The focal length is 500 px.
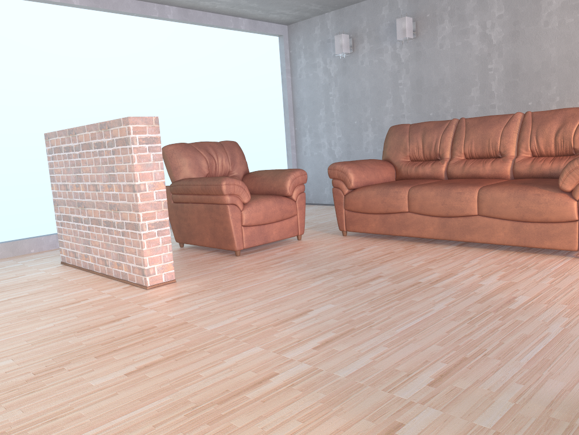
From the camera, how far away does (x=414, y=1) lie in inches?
217

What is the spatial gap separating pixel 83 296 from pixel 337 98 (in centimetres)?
437

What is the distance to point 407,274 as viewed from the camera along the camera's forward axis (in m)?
3.04

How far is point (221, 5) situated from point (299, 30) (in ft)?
4.49

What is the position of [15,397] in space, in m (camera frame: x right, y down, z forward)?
(-0.97, 0.64, 1.78)

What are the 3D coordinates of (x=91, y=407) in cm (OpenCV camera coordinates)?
(-66, 63, 167)

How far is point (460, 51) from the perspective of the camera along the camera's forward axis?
206 inches

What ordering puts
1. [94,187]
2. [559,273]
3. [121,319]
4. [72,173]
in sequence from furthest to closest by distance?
[72,173]
[94,187]
[559,273]
[121,319]

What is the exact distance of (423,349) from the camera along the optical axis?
1942 mm

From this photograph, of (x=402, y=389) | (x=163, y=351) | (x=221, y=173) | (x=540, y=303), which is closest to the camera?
(x=402, y=389)

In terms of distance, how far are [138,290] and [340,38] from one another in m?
4.24

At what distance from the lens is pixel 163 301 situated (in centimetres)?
284

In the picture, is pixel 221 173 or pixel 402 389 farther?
pixel 221 173

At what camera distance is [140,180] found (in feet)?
9.99

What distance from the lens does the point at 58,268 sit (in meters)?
3.95

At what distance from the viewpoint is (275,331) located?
7.39ft

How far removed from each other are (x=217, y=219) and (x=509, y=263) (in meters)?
2.11

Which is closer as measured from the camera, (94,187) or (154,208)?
(154,208)

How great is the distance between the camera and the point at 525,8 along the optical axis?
4.72 meters

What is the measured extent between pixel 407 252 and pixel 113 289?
6.67 ft

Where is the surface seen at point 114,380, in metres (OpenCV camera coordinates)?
(-0.65, 0.60, 1.86)

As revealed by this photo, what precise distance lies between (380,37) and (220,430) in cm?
533

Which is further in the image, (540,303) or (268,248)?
(268,248)
